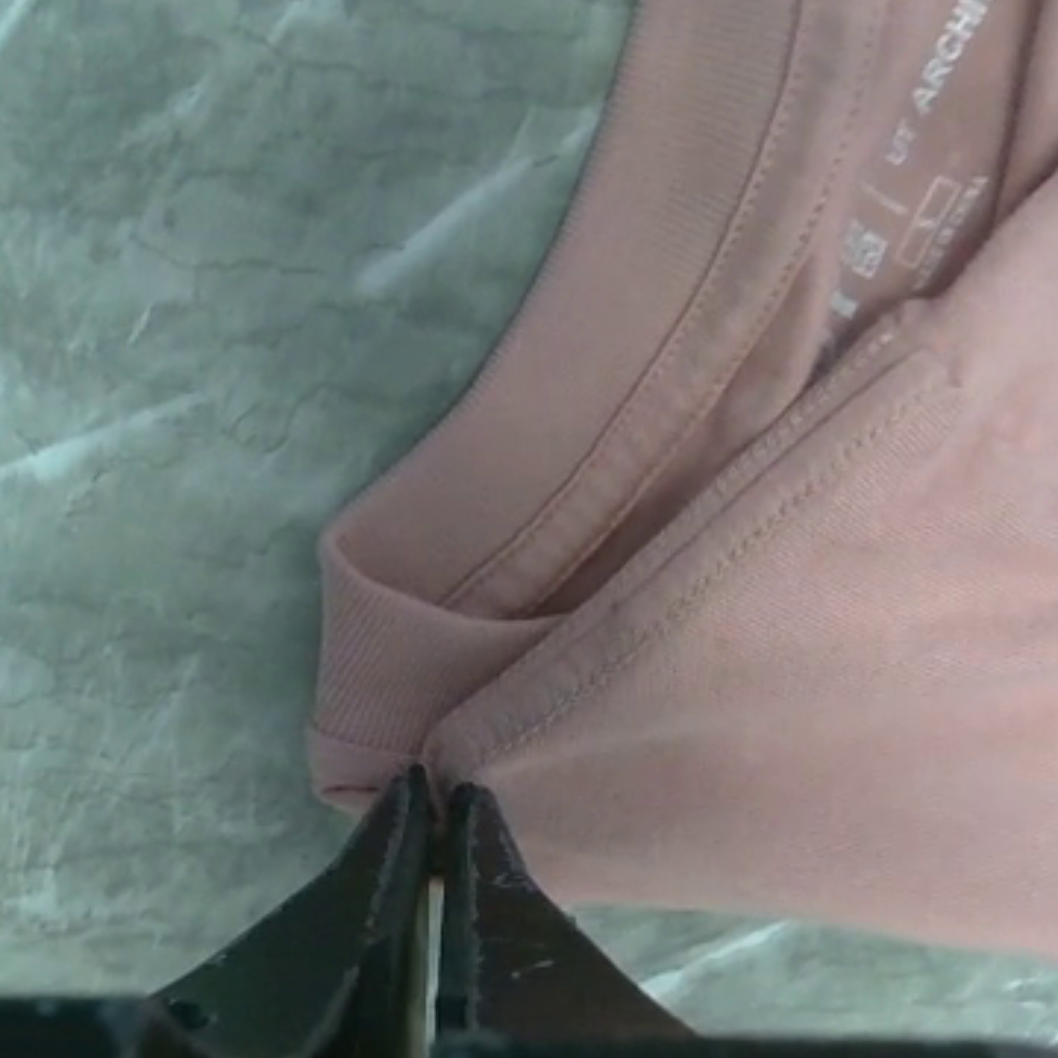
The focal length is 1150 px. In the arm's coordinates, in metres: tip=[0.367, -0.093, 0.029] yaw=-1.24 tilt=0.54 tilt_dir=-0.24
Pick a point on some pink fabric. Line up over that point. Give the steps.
Pink fabric: pixel (983, 606)
Going straight down, the gripper lands at: (420, 758)
Error right in the picture ≈ 0.085 m
Error up in the picture ≈ 0.016 m
Picture right, in the arm's axes = (cos(yaw), sin(yaw)) = (cos(-1.24), sin(-1.24)) = (0.325, -0.946)
Picture up, in the arm's axes = (-sin(yaw), cos(yaw)) = (0.946, 0.325)
Move = error right × picture right + error up × picture up = 0.085 × (0.325, -0.946) + 0.016 × (0.946, 0.325) = (0.043, -0.075) m
New position = tip + move = (0.367, -0.093) + (0.043, -0.075) = (0.410, -0.168) m
Length of the move = √(0.043² + (-0.075)²) = 0.086 m
Lined up already (within 0.02 m)? 0.086 ≥ 0.02, so no
